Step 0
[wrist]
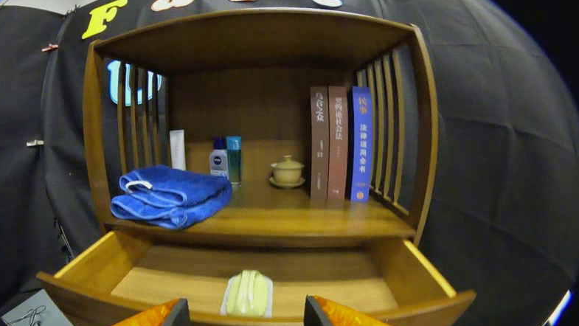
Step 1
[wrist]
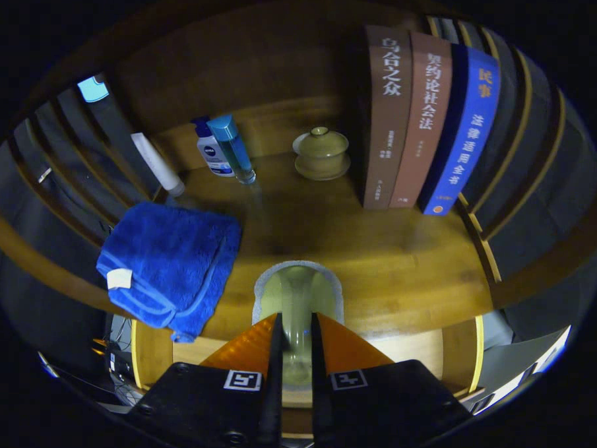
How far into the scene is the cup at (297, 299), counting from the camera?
Approx. 134 millimetres
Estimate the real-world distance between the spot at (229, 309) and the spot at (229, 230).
Approx. 114 millimetres
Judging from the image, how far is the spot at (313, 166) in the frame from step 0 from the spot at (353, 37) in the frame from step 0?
Approx. 317 millimetres
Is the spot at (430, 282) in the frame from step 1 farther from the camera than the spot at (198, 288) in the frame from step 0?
No
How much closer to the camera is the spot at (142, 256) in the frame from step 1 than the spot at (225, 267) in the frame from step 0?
180 millimetres
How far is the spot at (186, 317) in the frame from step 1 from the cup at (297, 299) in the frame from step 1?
Approx. 158 millimetres
